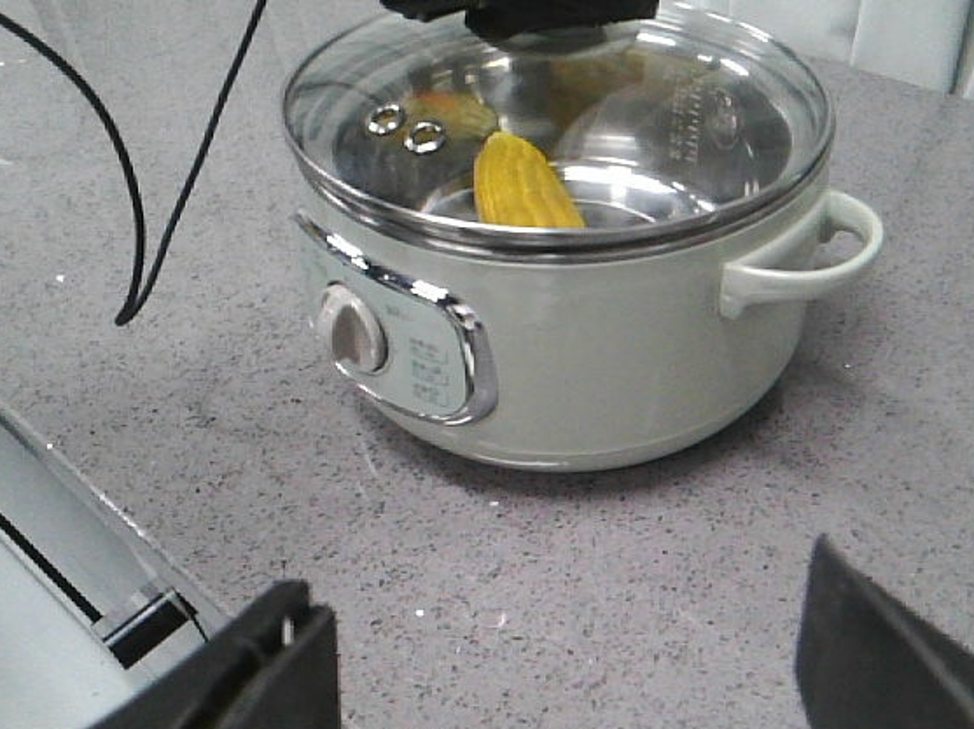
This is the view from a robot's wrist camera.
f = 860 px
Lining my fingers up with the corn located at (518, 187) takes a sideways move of 1.8 centimetres left.
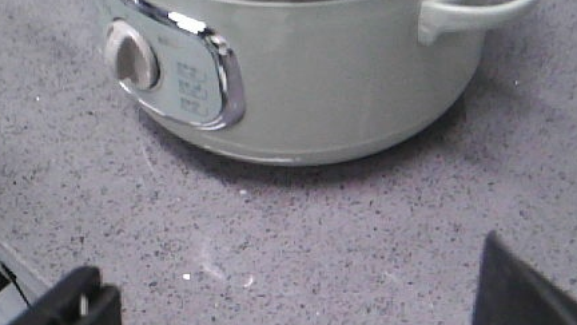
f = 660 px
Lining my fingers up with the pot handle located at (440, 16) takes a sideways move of 7.1 centimetres right.
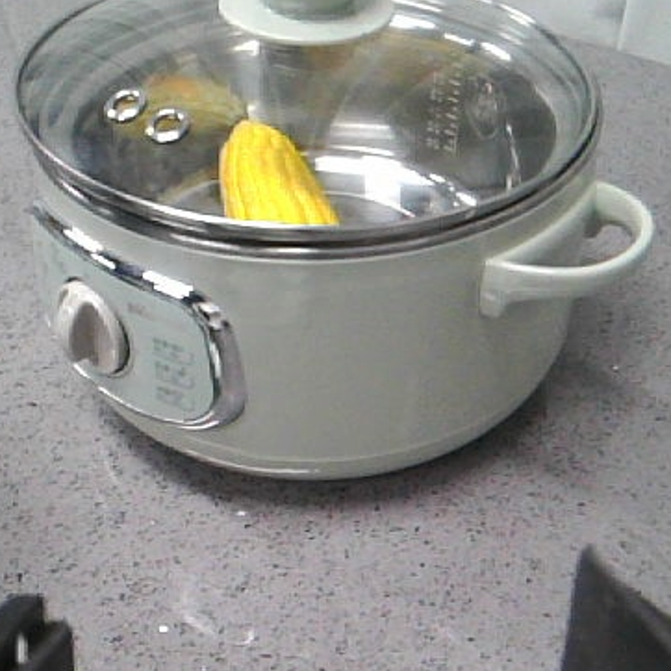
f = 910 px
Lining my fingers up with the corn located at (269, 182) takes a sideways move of 1.7 centimetres left.
